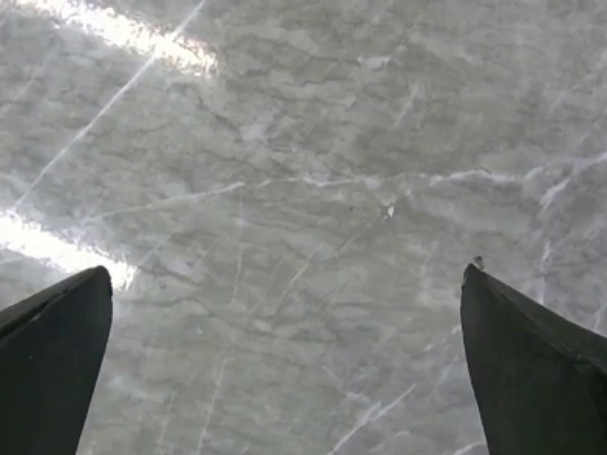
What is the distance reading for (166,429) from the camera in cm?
35.4

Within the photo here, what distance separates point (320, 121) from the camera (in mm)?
334

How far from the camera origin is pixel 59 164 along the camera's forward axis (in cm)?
33.9

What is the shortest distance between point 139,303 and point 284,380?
0.094 meters

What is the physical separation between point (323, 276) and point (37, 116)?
7.22 inches

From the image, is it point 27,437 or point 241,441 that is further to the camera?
point 241,441

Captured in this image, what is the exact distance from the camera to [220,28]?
1.082 ft

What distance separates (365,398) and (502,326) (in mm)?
245

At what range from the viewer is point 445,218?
0.339m

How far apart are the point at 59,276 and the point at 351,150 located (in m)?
0.180

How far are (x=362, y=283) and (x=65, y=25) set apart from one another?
218 mm

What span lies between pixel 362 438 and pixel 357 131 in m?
0.176

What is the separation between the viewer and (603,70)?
32.9cm

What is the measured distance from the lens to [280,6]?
328 mm

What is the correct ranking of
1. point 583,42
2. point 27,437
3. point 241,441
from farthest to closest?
point 241,441 > point 583,42 > point 27,437

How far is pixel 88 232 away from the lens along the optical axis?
343 millimetres

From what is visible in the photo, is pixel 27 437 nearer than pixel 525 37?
Yes

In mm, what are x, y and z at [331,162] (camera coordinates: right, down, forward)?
(15, -36, 337)

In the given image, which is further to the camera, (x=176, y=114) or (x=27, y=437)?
(x=176, y=114)

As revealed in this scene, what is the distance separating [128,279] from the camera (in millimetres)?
345

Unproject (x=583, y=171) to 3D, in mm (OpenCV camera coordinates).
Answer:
(155, -31, 335)

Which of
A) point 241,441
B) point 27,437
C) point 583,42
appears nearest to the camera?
point 27,437

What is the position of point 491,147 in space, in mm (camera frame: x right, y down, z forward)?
(104, -44, 334)
